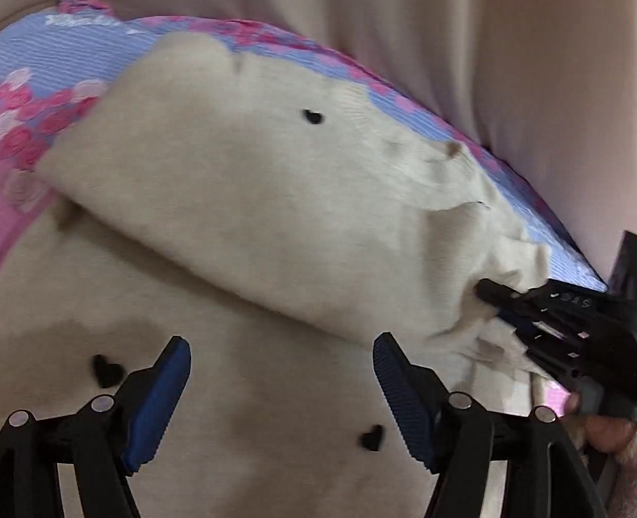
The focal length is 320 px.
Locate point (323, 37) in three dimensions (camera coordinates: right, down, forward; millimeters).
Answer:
(17, -309, 368)

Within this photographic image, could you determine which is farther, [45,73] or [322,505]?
[45,73]

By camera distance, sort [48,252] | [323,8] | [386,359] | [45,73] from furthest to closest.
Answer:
[323,8], [45,73], [48,252], [386,359]

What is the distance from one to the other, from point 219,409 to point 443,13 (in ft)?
1.41

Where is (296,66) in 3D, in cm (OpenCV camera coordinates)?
(-1.8, -19.9, 28.7)

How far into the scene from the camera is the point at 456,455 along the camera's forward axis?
0.06 metres

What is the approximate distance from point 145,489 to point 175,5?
512mm

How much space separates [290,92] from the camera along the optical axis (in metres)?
0.27

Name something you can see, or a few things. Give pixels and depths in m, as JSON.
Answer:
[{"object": "black heart", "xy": [372, 436], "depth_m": 0.175}]

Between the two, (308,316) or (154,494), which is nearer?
(154,494)

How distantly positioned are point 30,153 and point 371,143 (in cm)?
29.5

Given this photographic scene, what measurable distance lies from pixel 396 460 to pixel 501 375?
0.472ft

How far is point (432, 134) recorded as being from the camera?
16.03 inches

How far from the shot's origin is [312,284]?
18.0 centimetres

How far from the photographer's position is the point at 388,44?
1.142ft

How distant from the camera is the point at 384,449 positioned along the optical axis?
0.576 ft

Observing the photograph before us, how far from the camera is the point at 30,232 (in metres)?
0.14

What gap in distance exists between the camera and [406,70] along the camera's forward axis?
0.38 meters
